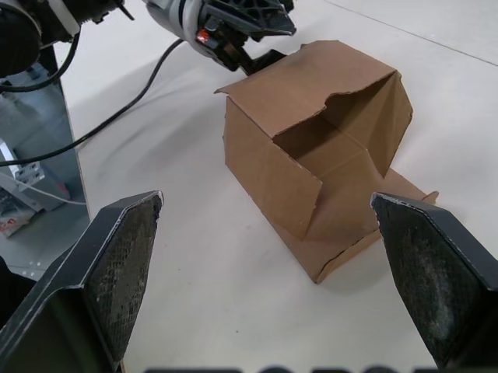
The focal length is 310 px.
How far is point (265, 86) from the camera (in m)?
0.209
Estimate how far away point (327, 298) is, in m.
0.181
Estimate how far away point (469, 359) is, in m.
0.061
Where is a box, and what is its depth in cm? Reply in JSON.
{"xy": [324, 155], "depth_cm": 24.3}
